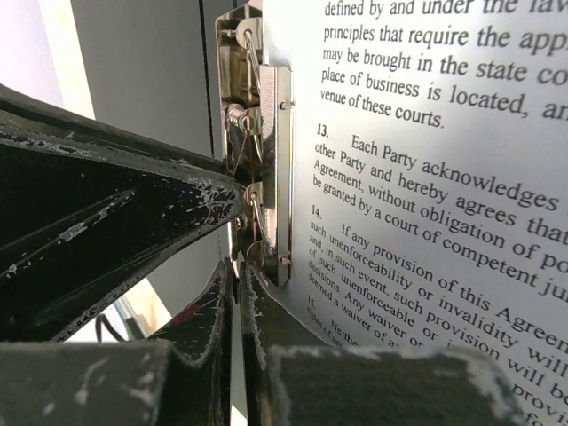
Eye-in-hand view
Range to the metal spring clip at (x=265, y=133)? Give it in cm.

Roughly 10.8 centimetres

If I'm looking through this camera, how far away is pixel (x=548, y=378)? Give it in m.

Roughly 0.067 metres

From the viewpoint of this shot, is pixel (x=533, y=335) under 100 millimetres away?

Yep

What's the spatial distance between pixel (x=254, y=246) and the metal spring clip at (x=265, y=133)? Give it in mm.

Roughly 43 millimetres

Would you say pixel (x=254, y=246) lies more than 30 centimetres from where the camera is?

Nope

